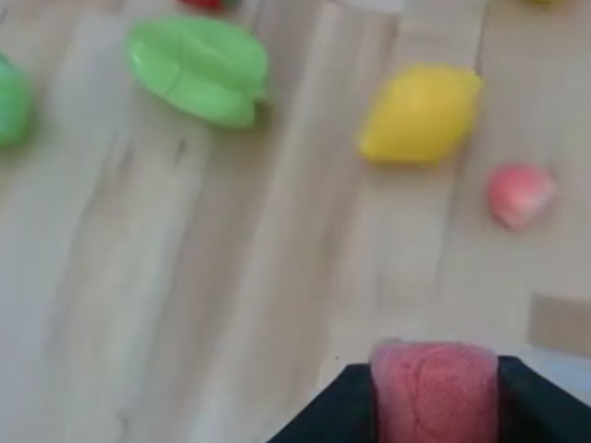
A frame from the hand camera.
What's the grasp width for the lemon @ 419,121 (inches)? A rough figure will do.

2

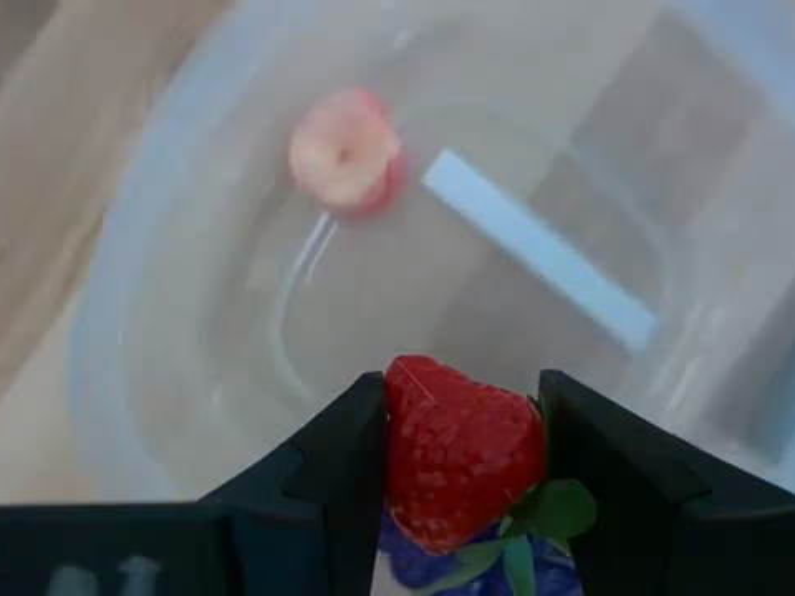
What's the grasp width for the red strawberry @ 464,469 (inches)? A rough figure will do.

1

